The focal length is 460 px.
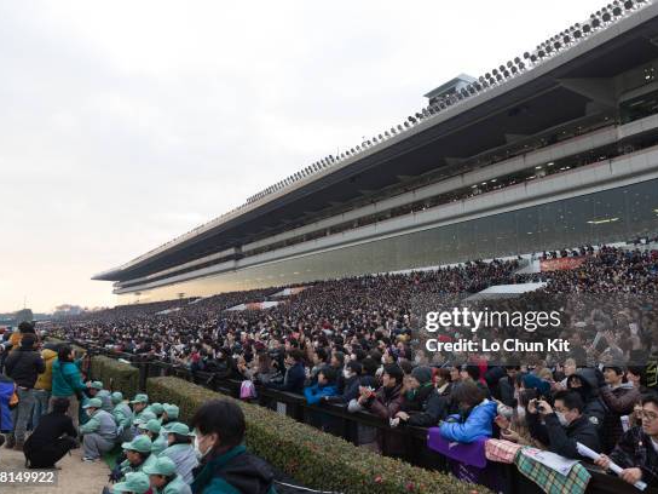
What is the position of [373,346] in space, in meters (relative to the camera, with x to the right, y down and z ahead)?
(1.00, 2.24, 10.17)

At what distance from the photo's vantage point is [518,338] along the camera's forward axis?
6.28 metres

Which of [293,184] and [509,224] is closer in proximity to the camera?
[509,224]

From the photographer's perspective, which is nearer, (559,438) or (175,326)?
(559,438)

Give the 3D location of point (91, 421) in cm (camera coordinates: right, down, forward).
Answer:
(-345, 254, 674)

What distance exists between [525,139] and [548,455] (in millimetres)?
31143

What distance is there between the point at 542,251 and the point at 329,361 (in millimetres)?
23033

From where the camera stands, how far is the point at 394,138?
32.2m

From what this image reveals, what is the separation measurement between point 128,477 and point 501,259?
28674 millimetres

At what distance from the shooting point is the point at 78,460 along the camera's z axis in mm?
7033

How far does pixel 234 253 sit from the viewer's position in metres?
70.6

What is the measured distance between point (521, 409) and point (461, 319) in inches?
144

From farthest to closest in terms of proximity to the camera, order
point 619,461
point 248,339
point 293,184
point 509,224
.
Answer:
point 293,184 > point 509,224 > point 248,339 > point 619,461

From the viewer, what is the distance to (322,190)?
44173 millimetres

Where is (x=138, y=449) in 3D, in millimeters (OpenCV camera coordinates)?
(-1858, 1980, 4518)

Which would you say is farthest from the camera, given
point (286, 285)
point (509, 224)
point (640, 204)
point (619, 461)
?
point (286, 285)

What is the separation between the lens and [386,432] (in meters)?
4.76

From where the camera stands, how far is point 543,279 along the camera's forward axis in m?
20.3

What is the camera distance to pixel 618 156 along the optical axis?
2361 cm

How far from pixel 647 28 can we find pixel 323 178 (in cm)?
2567

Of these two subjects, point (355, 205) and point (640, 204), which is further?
point (355, 205)

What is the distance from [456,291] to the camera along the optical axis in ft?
73.8

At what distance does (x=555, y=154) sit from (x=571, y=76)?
4946mm
